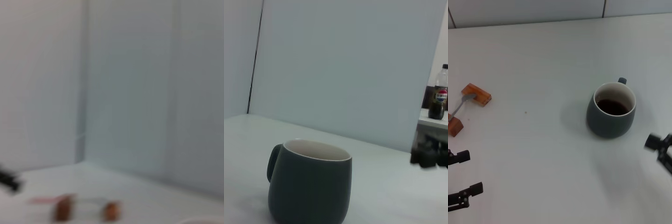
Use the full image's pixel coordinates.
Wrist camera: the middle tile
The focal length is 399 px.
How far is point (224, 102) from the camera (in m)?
0.883
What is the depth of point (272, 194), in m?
0.456
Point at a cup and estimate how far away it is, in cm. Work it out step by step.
Pixel: (311, 186)
Edge pixels: (269, 183), (350, 192)
Size in pixels = sqrt((350 - 269)^2 + (192 - 183)^2) = 81 px
Physical size ≈ 9.3 cm
Depth = focal length * physical size / size in pixels = 399 * 9.3 / 81 = 45.8 cm
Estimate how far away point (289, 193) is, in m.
0.434
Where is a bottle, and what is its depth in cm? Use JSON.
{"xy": [438, 100], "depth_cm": 167.8}
